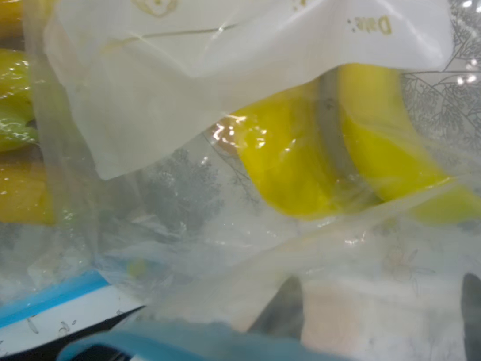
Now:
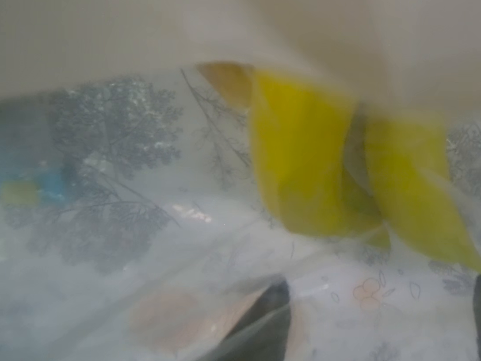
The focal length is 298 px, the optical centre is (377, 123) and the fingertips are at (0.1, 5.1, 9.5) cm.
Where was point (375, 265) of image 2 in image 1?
[391, 234]
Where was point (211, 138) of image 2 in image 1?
[239, 182]
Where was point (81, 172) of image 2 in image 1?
[170, 242]
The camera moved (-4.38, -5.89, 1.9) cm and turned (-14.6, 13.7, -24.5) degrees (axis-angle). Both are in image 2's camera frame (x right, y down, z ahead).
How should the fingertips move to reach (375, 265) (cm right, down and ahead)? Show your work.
In image 1: (391, 234)
Lens distortion: small
Without the rotation = (391, 234) rotated by (14.6, -13.7, 24.5) degrees = (291, 138)
Disparity in y = 138 − 265 = -127 px
Pixels from centre = 138 − 123 = 15 px
Depth = (focal length × move down − pixels from centre × move ahead) / disparity = (298 × (-5.89) − 15 × 1.9) / (-127) = (-1755.22 − 28.5) / (-127) = -1783.72 / (-127) = 14.0 cm
Right of the camera ≈ -0.1 cm
Down from the camera ≈ 6.3 cm
From the fingertips = (right, down, depth) − fingertips = (-0.1, 6.3, 14.0) − (0.1, 5.1, 9.5) = (-0.2, 1.2, 4.5) cm
Between the fingers? no
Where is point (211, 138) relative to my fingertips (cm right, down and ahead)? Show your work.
In image 1: (239, 182)
Lens distortion: small
Without the rotation = (239, 182) rotated by (14.6, -13.7, 24.5) degrees = (142, 20)
Disparity in y = 20 − 138 = -118 px
Pixels from centre = 20 − 123 = -103 px
Depth = (focal length × move down − pixels from centre × move ahead) / disparity = (298 × (-5.89) − (-103) × 1.9) / (-118) = (-1755.22 − (-195.7)) / (-118) = -1559.52 / (-118) = 13.2 cm
Right of the camera = (x − centre x) × depth / focal length = (211 − 377) × 13.2 / 298 = -7.4 cm
Down from the camera = (y − centre y) × depth / focal length = (138 − 123) × 13.2 / 298 = 0.7 cm
From the fingertips = (right, down, depth) − fingertips = (-7.4, 0.7, 13.2) − (0.1, 5.1, 9.5) = (-7.5, -4.4, 3.7) cm
Between the fingers? no
